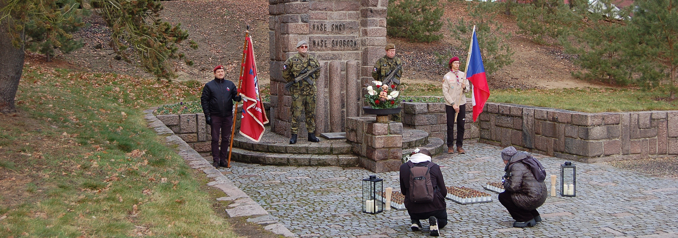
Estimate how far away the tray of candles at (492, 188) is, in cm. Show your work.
Opposite edges: (483, 187), (504, 189)
Actual size: about 29.4 cm
Size in pixels = sqrt((504 - 483)^2 + (189 - 187)^2) = 21 px
Focal length: about 640 px
Distance from the camera = focal length * actual size / size in pixels = 640 * 29.4 / 21 = 896.0 cm
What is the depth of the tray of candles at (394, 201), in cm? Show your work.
Opposite edges: (381, 200), (404, 200)
Actual size: about 28.0 cm
Size in pixels = 404 - 381 = 23 px
Distance from the camera = focal length * actual size / size in pixels = 640 * 28.0 / 23 = 779.1 cm
